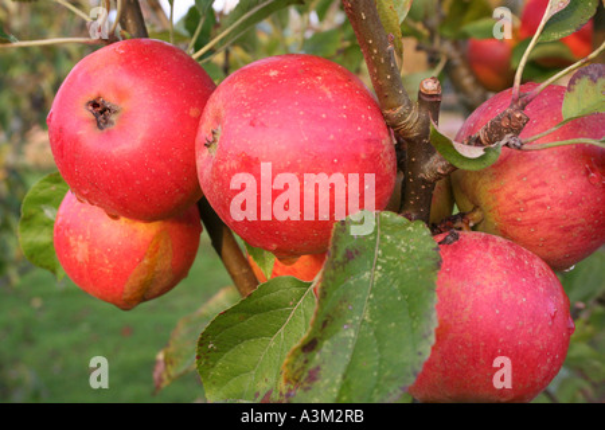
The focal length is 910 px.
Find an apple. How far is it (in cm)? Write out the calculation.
Position in the image: (293, 153)
Edges: (242, 237), (344, 70)
Span in pixels = √((344 - 242)² + (237 - 70)²) = 196 px
Actual span ≈ 7.2 cm
Depth = focal length · actual span / span in pixels = 910 · 7.2 / 196 = 33.4 cm
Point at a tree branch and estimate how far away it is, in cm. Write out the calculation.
Position in the image: (421, 155)
Edges: (413, 219), (430, 78)
Span in pixels = √((430 - 413)² + (219 - 78)²) = 142 px
Actual span ≈ 5.5 cm
Depth = focal length · actual span / span in pixels = 910 · 5.5 / 142 = 35.2 cm
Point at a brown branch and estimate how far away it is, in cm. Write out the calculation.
Position in the image: (227, 250)
Edges: (200, 199), (250, 292)
Span in pixels = √((250 - 200)² + (292 - 199)²) = 106 px
Actual span ≈ 5.1 cm
Depth = focal length · actual span / span in pixels = 910 · 5.1 / 106 = 43.8 cm
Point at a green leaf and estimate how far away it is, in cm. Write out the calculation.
Position in the image: (369, 315)
Edges: (331, 402), (409, 221)
Span in pixels = √((409 - 331)² + (402 - 221)²) = 197 px
Actual span ≈ 6.6 cm
Depth = focal length · actual span / span in pixels = 910 · 6.6 / 197 = 30.5 cm
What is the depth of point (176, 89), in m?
0.367
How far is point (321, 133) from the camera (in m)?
0.330
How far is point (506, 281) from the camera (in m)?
0.343
